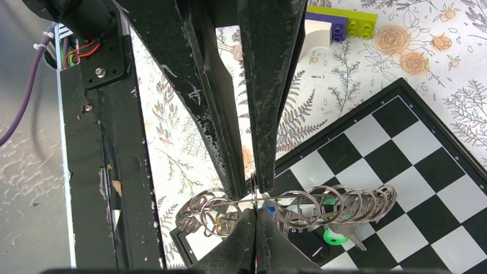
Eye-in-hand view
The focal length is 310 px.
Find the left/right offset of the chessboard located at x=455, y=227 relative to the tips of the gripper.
19.3 centimeters to the right.
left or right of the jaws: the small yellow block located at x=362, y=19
Right.
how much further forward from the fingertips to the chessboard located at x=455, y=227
Roughly 7.3 centimeters.
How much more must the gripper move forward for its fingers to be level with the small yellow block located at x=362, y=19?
Roughly 28.3 centimeters.
